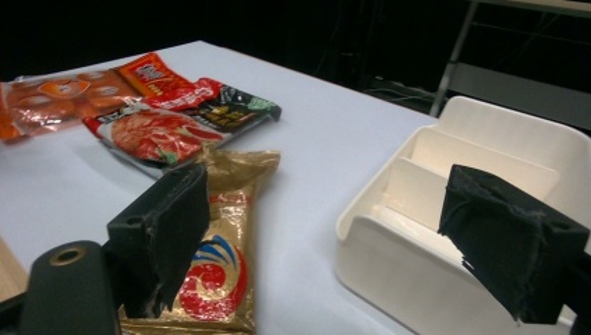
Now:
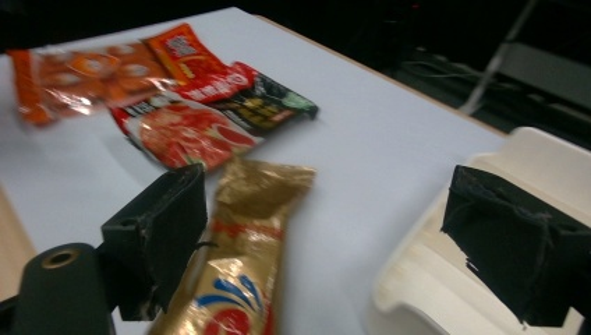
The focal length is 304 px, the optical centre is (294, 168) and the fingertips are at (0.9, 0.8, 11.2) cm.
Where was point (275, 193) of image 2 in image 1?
[244, 173]
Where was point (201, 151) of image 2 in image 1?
[172, 145]
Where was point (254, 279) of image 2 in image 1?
[227, 238]
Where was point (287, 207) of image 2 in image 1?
[255, 182]
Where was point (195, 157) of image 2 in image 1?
[167, 150]
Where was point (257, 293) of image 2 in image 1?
[230, 250]
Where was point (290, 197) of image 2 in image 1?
[258, 174]
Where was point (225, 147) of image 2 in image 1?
[194, 141]
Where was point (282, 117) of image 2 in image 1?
[247, 118]
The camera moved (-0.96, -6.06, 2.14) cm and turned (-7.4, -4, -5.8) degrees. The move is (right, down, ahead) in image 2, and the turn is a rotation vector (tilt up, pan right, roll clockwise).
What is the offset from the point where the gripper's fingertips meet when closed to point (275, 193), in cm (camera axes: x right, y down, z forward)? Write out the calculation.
In image 1: (244, 173)
Lens distortion: small
Corrected for the turn = (244, 173) rotated by (7.4, 4, 5.8) degrees = (267, 130)
Shift in y = 130 - 193 = -63 px
Pixels from centre = 130 - 168 = -38 px
Depth = (focal length * move down - pixels from centre * move ahead) / shift = (304 * (-6.06) - (-38) * 2.14) / (-63) = (-1842.24 - (-81.32)) / (-63) = -1760.92 / (-63) = 28.0 cm
Right of the camera = (x - centre x) * depth / focal length = (275 - 294) * 28.0 / 304 = -1.8 cm
Down from the camera = (y - centre y) * depth / focal length = (193 - 168) * 28.0 / 304 = 2.3 cm
From the fingertips = (right, down, depth) - fingertips = (-1.8, 2.3, 28.0) - (0.9, 0.8, 11.2) = (-2.7, 1.5, 16.8) cm
Between the fingers? no
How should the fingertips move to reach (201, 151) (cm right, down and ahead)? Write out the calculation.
In image 1: (172, 145)
Lens distortion: small
Corrected for the turn = (172, 145) rotated by (7.4, 4, 5.8) degrees = (199, 95)
Shift in y = 95 - 151 = -56 px
Pixels from centre = 95 - 168 = -73 px
Depth = (focal length * move down - pixels from centre * move ahead) / shift = (304 * (-6.06) - (-73) * 2.14) / (-56) = (-1842.24 - (-156.22)) / (-56) = -1686.02 / (-56) = 30.1 cm
Right of the camera = (x - centre x) * depth / focal length = (201 - 294) * 30.1 / 304 = -9.2 cm
Down from the camera = (y - centre y) * depth / focal length = (151 - 168) * 30.1 / 304 = -1.7 cm
From the fingertips = (right, down, depth) - fingertips = (-9.2, -1.7, 30.1) - (0.9, 0.8, 11.2) = (-10.1, -2.5, 18.9) cm
Between the fingers? no
